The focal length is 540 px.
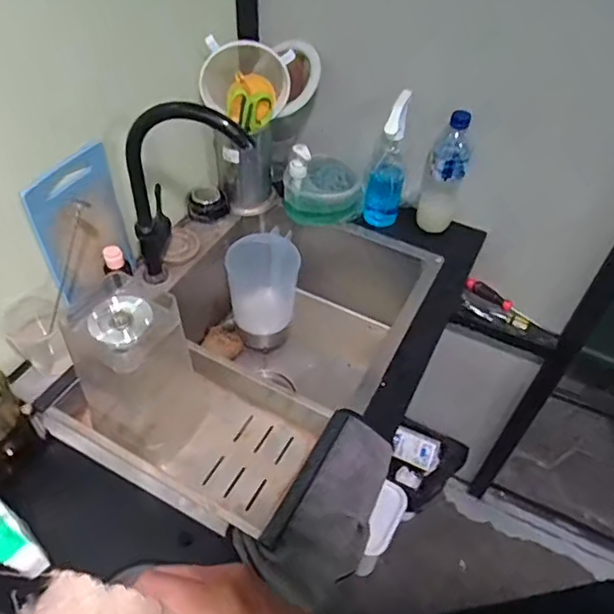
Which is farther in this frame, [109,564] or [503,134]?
[503,134]

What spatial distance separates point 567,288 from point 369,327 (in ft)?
1.751

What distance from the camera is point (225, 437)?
2.521 feet

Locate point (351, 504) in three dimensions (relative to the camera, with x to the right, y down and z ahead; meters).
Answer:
(0.055, 0.247, 0.678)

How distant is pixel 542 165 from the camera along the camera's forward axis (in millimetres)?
1019

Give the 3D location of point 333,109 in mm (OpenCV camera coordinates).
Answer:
(52, -387, 1058)

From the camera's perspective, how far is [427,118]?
0.897m

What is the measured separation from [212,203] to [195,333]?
0.888 feet

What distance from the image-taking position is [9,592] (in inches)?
11.20

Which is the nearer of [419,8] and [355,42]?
[419,8]

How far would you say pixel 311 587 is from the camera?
0.611 meters

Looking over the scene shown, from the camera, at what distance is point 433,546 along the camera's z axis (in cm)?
173.5

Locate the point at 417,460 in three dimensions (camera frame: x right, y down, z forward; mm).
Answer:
(298, 417, 1469)

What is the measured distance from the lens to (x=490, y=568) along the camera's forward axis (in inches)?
66.41

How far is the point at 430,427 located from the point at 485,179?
743 mm

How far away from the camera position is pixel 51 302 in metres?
0.764

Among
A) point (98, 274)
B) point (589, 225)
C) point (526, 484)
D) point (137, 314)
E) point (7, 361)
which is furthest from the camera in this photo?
point (526, 484)

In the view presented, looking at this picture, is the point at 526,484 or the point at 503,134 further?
the point at 526,484

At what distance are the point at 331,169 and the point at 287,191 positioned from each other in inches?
3.68

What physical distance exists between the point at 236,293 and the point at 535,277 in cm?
78.1

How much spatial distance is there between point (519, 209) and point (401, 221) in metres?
0.332

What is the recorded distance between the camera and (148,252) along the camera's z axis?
861 mm

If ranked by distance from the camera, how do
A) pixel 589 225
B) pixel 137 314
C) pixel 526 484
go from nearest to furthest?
pixel 137 314
pixel 589 225
pixel 526 484
